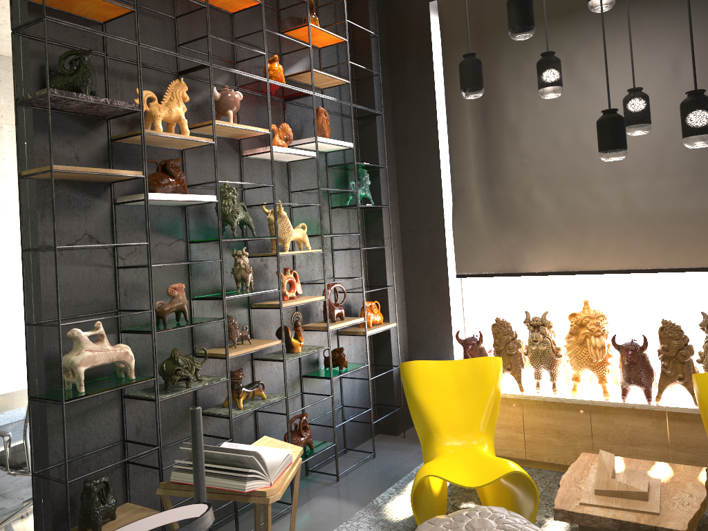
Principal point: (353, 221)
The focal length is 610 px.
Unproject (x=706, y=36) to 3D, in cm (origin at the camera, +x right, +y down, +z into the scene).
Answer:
(242, -127, 420)

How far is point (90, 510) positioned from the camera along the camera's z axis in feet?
9.09

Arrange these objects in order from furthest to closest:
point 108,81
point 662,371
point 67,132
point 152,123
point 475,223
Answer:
1. point 475,223
2. point 662,371
3. point 152,123
4. point 108,81
5. point 67,132

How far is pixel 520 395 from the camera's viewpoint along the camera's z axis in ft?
13.9

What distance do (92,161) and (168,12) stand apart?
1086 mm

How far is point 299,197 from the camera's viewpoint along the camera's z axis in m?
4.58

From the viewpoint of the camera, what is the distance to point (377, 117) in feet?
17.3

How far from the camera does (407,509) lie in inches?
147

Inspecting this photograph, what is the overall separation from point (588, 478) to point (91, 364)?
2.60m

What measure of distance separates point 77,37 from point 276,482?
2422mm

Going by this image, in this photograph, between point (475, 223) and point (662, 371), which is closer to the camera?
point (662, 371)

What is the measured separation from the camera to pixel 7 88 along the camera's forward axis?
2865 mm

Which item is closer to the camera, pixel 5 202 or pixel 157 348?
pixel 5 202

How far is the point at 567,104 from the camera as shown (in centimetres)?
470

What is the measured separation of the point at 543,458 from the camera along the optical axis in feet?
13.8

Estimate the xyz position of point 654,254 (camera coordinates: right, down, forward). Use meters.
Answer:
(2.15, 0.24, 4.38)

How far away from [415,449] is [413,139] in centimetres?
259

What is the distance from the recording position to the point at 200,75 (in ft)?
12.5

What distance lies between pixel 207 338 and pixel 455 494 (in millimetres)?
1867

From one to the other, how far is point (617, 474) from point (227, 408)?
2.21 metres

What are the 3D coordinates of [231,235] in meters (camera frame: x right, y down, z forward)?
(-0.79, 0.09, 3.94)

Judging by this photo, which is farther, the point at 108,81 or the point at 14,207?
the point at 108,81

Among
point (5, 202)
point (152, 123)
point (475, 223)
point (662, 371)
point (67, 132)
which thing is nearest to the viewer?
point (5, 202)
